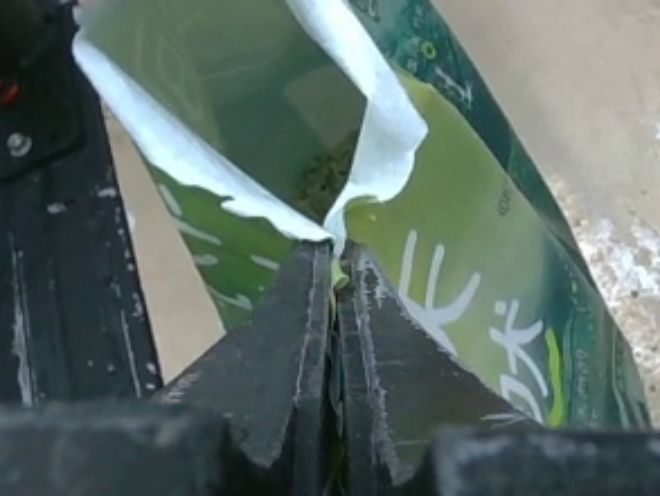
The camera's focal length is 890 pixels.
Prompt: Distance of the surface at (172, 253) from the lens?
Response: approximately 44.5 cm

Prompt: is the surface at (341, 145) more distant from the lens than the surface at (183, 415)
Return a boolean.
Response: true

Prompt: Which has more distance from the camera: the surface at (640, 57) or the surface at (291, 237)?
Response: the surface at (640, 57)

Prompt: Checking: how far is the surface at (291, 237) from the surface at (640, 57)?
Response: approximately 31.8 cm

